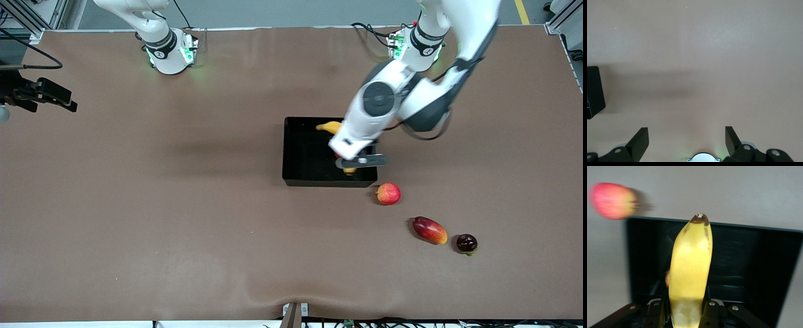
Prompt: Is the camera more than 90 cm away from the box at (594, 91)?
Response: no

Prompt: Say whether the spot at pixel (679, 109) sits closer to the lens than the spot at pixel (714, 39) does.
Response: no

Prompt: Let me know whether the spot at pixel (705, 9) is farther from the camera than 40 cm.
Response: yes

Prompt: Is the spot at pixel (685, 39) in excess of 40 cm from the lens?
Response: yes

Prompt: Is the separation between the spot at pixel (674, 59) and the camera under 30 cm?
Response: no

